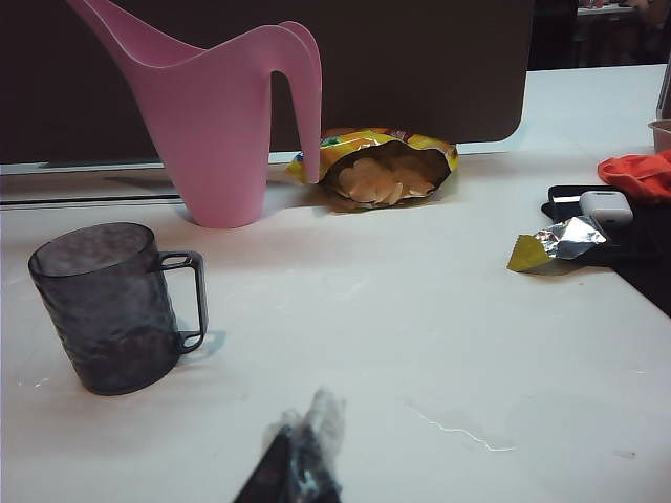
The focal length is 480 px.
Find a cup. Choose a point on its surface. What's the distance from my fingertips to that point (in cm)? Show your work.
Where the fingertips would meet: at (296, 435), depth ≈ 9.6 cm
Cup: at (99, 278), depth ≈ 29.2 cm
Ahead = object depth - fingertip depth = 29.2 - 9.6 = 19.6 cm
Right of the fingertips ≈ -13.9 cm
Down from the fingertips ≈ -2.0 cm
Distance = sqrt(ahead^2 + right^2 + down^2) = sqrt(19.6^2 + (-13.9)^2 + (-2.0)^2) = 24.1 cm
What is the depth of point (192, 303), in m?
0.428
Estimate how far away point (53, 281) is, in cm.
28.6
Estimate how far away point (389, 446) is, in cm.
27.8
